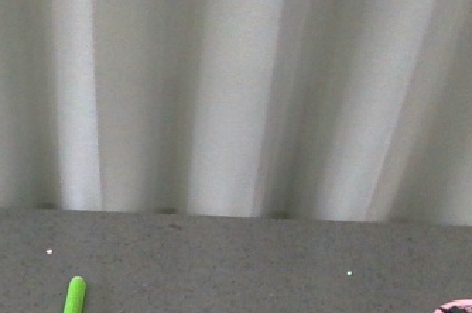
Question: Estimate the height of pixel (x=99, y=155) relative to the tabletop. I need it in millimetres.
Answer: Its height is 76 mm.

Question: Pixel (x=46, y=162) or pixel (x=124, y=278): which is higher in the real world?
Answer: Pixel (x=46, y=162) is higher.

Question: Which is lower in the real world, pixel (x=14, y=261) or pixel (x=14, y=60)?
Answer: Pixel (x=14, y=261) is lower.

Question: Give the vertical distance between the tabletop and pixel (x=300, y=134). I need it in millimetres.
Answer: It's 89 mm up.

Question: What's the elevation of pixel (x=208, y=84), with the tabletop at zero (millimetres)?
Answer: It's 154 mm up.

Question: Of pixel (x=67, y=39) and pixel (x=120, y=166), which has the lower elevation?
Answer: It's pixel (x=120, y=166).

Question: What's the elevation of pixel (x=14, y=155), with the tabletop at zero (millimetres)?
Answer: It's 56 mm up.

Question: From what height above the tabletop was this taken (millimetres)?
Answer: The camera is at 355 mm.

